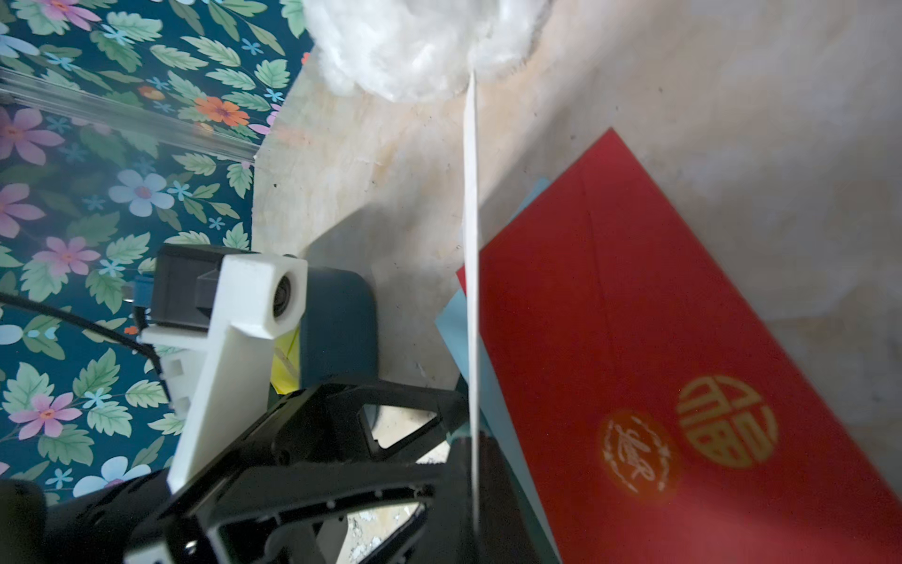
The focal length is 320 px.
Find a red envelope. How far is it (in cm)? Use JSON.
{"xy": [690, 453], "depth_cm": 11.2}
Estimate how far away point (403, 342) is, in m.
0.245
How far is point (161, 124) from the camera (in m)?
0.638
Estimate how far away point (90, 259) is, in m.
0.575
